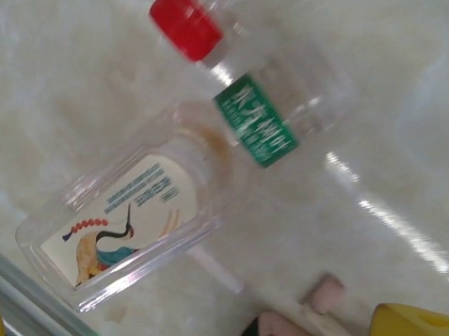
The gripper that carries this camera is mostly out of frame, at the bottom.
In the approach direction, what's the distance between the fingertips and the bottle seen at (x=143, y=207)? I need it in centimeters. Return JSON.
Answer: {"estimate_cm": 6.7}
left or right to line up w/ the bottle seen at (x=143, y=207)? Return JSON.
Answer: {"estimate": "left"}
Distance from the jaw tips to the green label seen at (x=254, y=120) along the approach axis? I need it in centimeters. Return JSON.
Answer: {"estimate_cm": 7.6}
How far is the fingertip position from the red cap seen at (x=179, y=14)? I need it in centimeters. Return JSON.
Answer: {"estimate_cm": 11.9}
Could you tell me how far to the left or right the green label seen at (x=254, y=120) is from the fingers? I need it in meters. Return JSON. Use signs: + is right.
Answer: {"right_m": 0.028}
